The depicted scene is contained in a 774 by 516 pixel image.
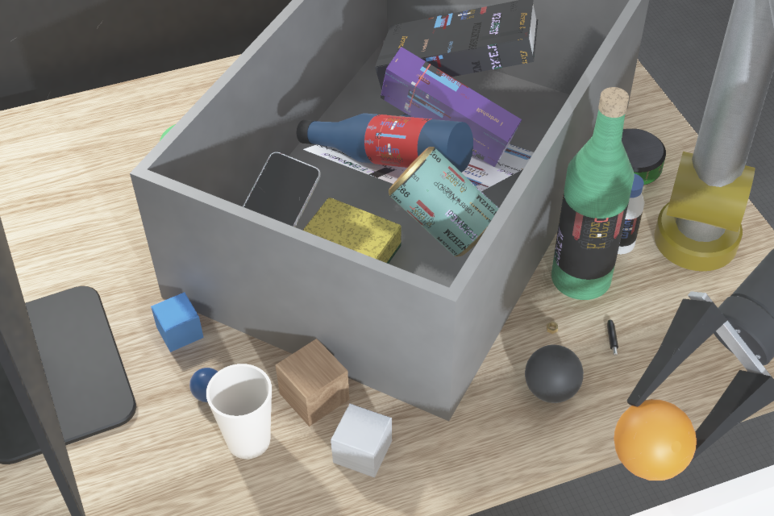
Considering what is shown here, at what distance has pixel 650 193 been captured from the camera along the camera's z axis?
1534 mm

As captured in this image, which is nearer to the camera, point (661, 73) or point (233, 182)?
point (233, 182)

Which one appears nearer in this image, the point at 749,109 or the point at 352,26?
the point at 749,109

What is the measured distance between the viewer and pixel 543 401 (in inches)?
51.92

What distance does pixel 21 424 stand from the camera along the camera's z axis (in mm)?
1294

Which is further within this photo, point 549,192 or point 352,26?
point 352,26

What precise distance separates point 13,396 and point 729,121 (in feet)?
2.92

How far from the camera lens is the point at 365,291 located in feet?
3.93

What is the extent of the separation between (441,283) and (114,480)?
463 millimetres

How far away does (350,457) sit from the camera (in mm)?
1242

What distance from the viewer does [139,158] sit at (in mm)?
1590

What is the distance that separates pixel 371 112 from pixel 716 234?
520 mm

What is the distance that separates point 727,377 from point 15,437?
0.82m

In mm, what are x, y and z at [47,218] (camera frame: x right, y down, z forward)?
(-453, -52, 1516)

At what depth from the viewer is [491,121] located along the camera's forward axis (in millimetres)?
1397

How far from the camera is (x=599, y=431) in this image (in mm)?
1291

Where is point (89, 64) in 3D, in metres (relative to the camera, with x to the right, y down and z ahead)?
(-0.450, -0.292, 1.719)
